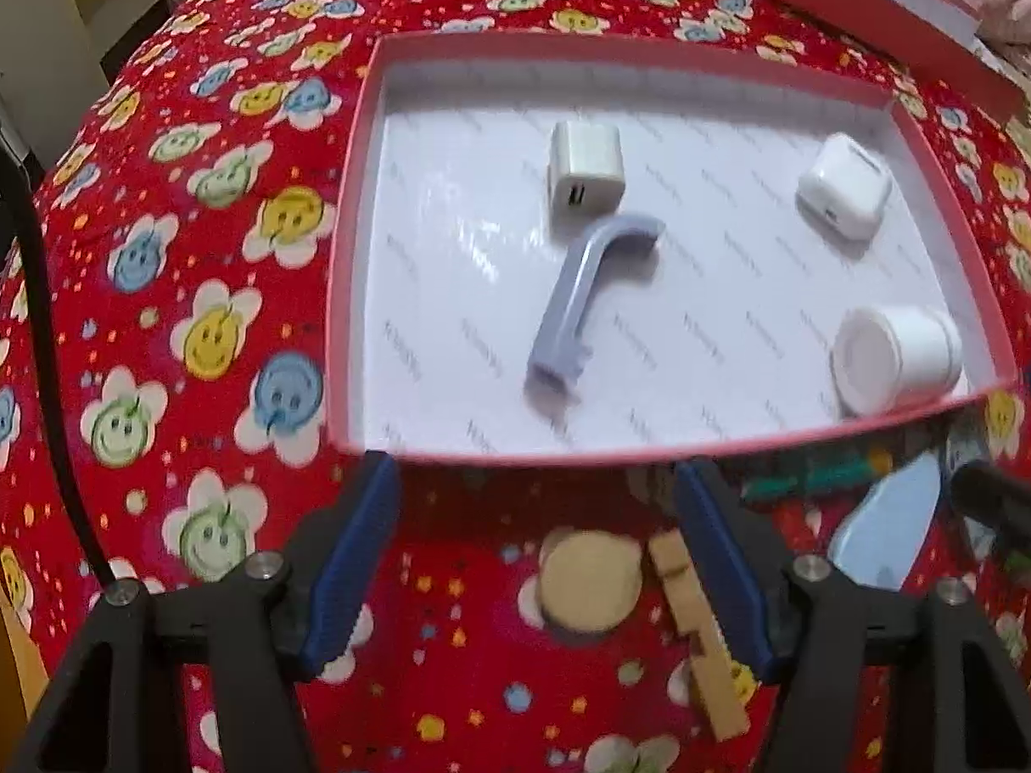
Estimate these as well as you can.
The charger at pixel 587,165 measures 27 millimeters across.
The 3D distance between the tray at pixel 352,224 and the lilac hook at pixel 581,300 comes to 80 millimeters.
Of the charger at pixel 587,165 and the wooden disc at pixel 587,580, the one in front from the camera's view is the wooden disc.
